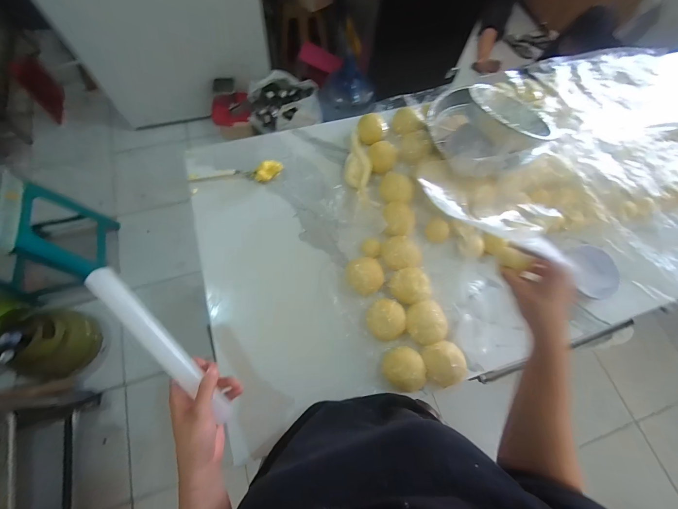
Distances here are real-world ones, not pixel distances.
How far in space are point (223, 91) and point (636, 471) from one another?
8.184ft

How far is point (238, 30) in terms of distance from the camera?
126.3cm

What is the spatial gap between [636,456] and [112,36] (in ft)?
8.89

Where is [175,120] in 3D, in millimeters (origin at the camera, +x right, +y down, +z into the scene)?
(-821, -672, 1429)

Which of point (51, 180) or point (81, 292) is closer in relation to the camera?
point (81, 292)

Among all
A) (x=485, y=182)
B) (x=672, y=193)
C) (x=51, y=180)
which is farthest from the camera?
(x=51, y=180)

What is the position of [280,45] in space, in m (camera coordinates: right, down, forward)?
(-0.322, -1.156, 1.581)

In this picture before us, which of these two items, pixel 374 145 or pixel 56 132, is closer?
pixel 374 145

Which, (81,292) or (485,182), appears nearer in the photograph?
(485,182)

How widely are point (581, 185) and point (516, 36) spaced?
1949mm

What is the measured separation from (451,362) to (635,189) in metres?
0.54

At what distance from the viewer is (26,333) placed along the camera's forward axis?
0.91 meters

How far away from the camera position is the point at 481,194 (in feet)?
1.67

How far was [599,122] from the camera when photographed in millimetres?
631

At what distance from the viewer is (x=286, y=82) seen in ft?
4.72

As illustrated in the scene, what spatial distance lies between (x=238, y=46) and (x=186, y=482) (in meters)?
1.59

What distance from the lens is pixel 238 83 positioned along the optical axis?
4.641 feet

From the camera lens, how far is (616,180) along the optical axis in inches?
22.90

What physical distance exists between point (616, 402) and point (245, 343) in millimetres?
1629

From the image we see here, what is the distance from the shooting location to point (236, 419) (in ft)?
1.47

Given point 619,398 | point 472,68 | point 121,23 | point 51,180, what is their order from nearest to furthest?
point 121,23
point 619,398
point 51,180
point 472,68

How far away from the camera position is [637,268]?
21.50 inches

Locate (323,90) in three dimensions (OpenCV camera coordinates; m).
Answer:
(-0.074, -0.768, 1.333)
